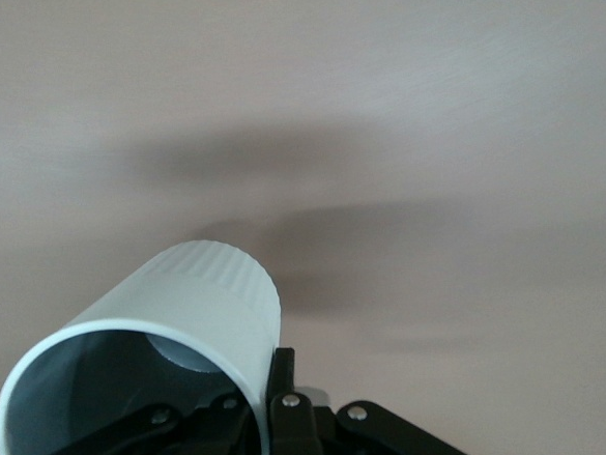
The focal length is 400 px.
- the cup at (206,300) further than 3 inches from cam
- yes
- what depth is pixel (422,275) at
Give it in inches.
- Pixel (422,275) has a depth from the camera of 9.9 inches.
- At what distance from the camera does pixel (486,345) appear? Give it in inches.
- The z-distance from the camera to pixel (486,345) is 10.2 inches.
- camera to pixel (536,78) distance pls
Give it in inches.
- The photo places pixel (536,78) at a depth of 8.5 inches.
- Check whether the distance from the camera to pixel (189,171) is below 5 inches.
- no
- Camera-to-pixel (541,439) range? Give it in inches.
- From the lens, pixel (541,439) is about 10.8 inches away.
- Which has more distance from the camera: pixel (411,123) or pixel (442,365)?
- In terms of distance to the camera, between pixel (442,365) and pixel (411,123) the larger belongs to pixel (442,365).
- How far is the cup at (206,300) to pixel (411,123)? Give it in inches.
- In the real scene, the cup at (206,300) and pixel (411,123) are separated by 6.2 inches, point to point.
